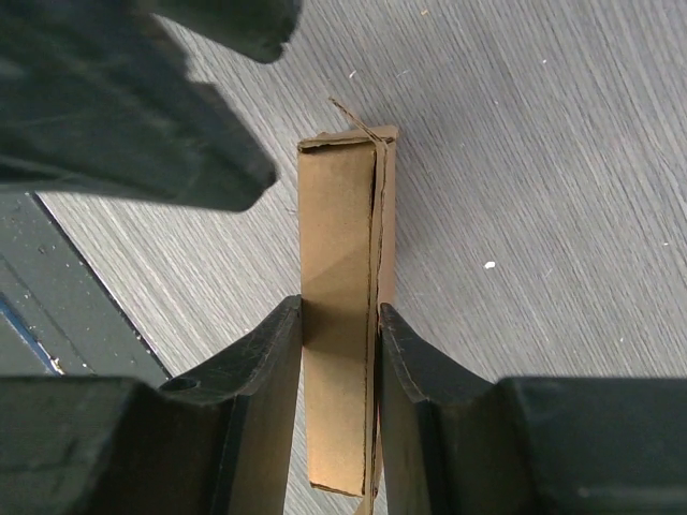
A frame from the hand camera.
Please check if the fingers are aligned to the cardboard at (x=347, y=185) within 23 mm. nope
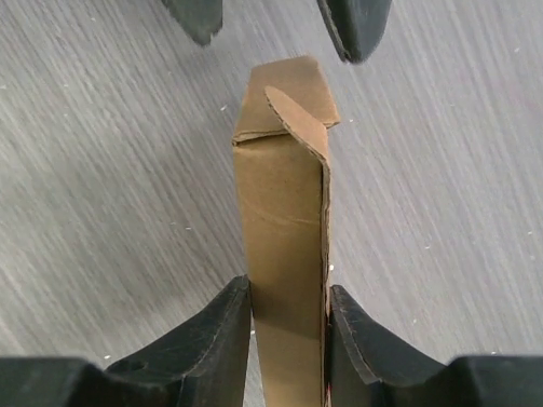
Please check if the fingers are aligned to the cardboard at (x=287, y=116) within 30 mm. nope
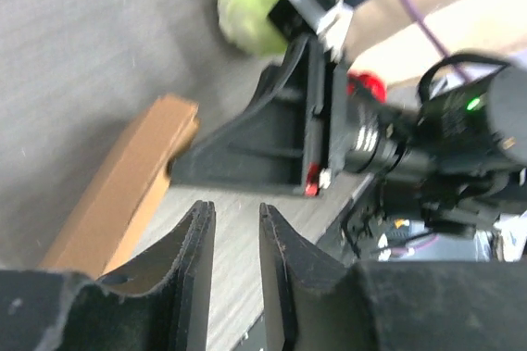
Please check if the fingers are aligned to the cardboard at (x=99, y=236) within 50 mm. nope
